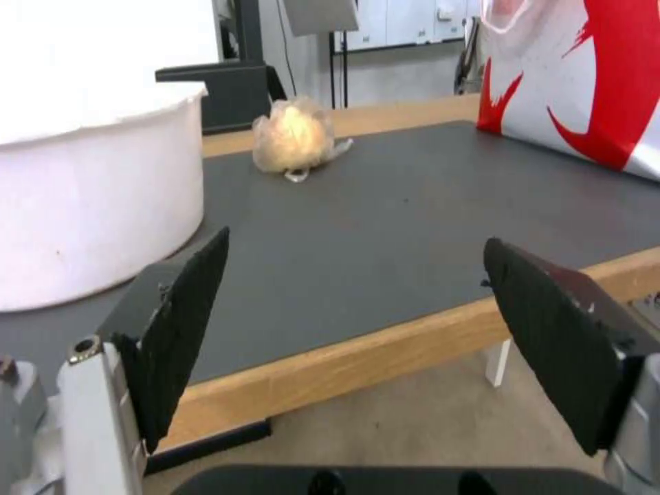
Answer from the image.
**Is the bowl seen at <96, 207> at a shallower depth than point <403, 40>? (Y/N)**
Y.

